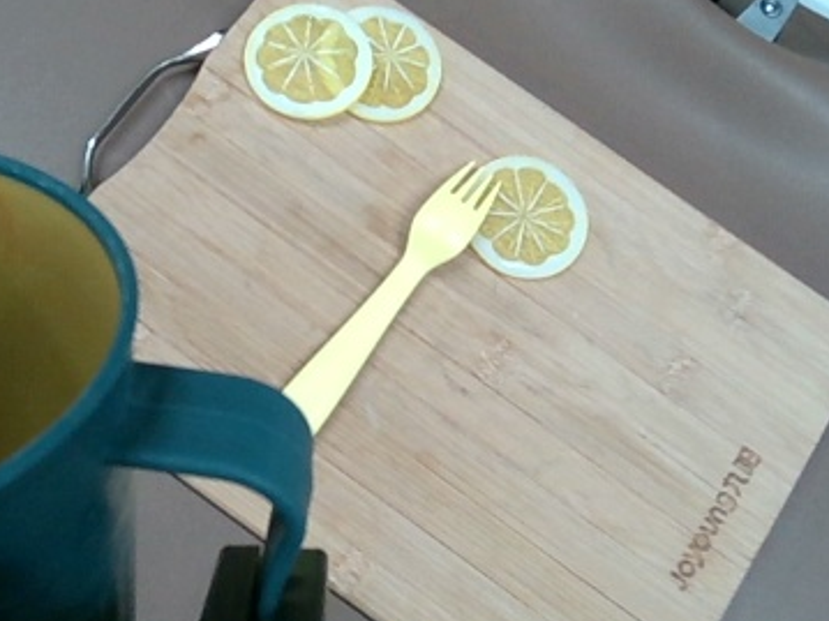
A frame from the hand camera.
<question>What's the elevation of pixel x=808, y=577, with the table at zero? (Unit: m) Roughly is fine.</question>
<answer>0.00 m.</answer>
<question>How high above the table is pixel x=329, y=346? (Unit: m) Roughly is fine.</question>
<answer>0.02 m.</answer>
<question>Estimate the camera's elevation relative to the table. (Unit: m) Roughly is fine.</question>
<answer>0.40 m.</answer>
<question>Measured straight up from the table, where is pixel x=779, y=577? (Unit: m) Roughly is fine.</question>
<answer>0.00 m.</answer>
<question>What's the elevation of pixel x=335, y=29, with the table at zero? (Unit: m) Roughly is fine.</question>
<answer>0.02 m.</answer>
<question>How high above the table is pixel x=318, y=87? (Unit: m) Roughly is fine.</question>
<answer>0.02 m.</answer>
